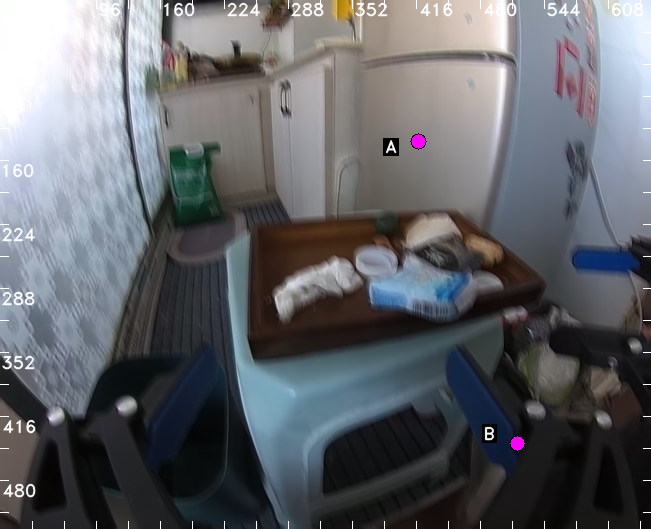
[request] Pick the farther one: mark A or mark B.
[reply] Mark A
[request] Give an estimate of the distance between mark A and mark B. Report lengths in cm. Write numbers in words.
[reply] Forty-seven centimetres
